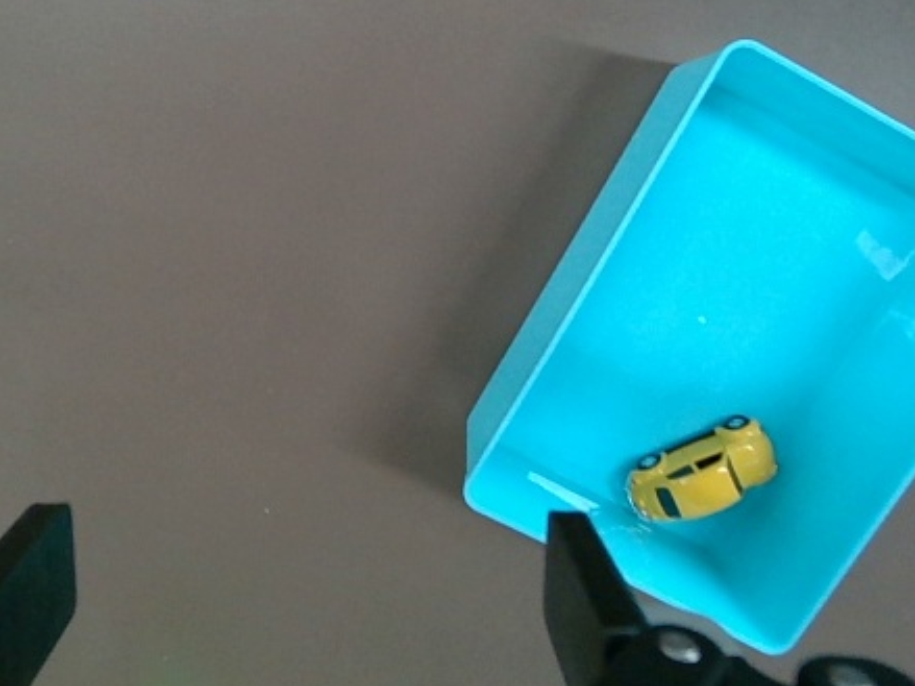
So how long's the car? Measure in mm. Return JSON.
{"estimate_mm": 103}
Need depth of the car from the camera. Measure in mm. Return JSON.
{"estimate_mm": 552}
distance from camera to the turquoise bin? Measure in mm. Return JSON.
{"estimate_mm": 563}
